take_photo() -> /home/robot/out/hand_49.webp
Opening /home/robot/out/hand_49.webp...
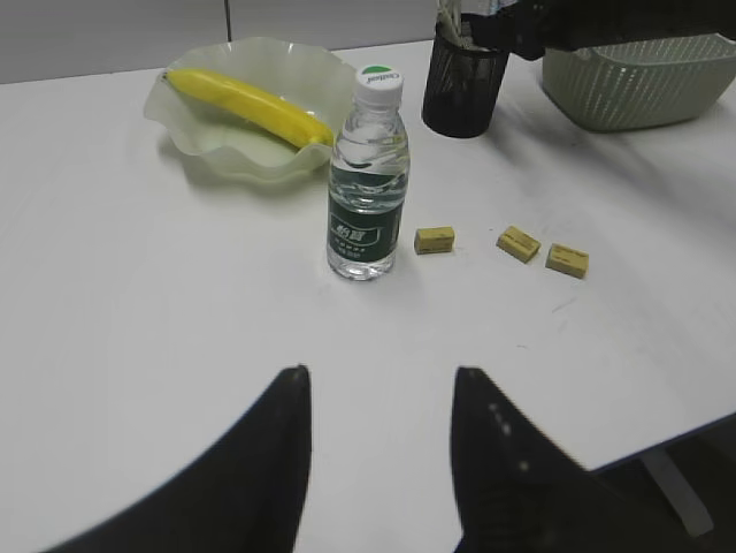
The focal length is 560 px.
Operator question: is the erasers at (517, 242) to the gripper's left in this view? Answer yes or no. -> No.
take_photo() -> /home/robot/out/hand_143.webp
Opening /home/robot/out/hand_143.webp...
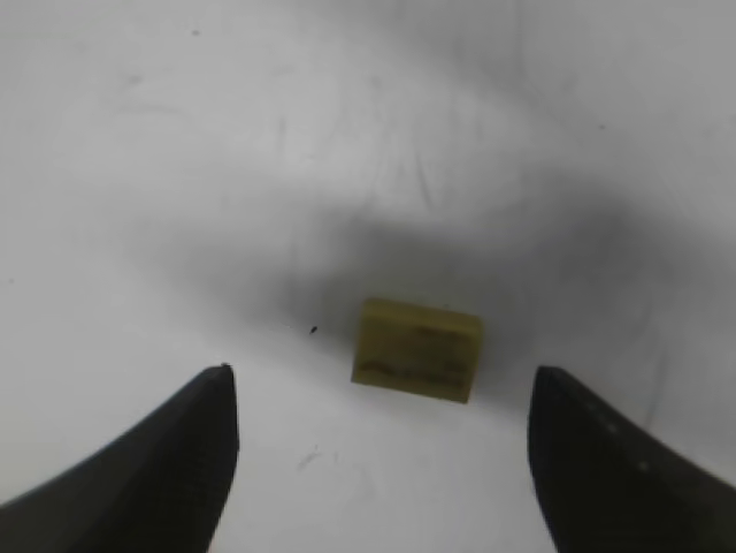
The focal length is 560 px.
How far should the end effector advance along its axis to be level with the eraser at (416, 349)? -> 3 centimetres.
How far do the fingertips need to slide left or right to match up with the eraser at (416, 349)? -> Right: 1 centimetre.
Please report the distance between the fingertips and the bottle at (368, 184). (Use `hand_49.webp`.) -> 29 centimetres.
